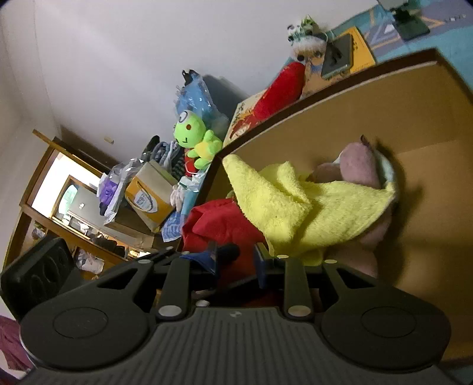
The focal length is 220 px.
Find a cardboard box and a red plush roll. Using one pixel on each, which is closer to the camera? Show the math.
Cardboard box: at (148, 191), depth ~ 71.2 cm
Red plush roll: at (284, 90), depth ~ 43.4 cm
Comparison: 43.4 < 71.2
Closer to the camera: red plush roll
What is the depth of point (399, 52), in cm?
23.7
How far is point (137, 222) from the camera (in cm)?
95.0
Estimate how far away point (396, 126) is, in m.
0.169
